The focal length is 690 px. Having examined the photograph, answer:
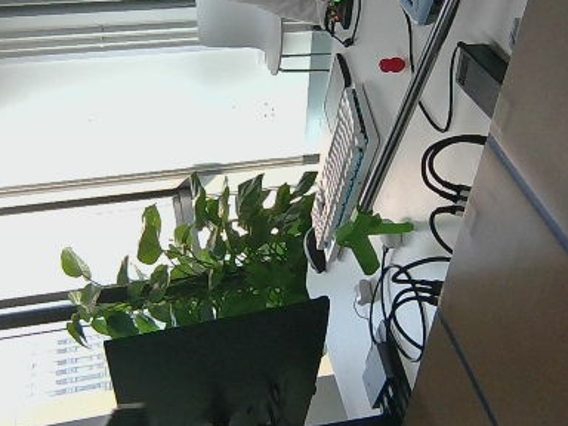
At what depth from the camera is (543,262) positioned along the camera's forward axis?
1.799 feet

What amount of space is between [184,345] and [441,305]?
15.32 inches

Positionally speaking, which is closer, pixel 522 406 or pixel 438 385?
pixel 522 406

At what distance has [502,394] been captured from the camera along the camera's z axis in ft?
2.13

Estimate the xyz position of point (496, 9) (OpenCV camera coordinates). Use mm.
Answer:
(222, -212, 701)

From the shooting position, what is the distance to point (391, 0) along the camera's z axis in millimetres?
981

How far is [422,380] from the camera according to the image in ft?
2.78

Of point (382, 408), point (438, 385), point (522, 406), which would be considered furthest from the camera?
point (382, 408)

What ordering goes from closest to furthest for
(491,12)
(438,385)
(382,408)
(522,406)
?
(522,406) → (491,12) → (438,385) → (382,408)

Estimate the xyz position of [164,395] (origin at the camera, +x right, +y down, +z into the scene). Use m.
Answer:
(-0.179, 0.274, 1.061)

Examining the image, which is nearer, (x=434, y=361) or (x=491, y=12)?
(x=491, y=12)

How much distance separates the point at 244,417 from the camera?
1.17 meters

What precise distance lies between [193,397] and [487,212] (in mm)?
629

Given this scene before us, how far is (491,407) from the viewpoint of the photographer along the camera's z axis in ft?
2.21

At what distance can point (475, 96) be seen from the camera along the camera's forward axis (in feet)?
2.34

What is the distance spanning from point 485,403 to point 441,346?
0.10m

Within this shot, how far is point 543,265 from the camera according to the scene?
0.55 m

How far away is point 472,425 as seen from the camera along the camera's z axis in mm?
721

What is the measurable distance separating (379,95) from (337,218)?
1.039 feet

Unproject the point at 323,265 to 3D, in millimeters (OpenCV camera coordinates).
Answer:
(88, 117, 1550)

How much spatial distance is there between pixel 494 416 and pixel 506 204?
0.22m

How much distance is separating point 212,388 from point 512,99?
2.294 feet
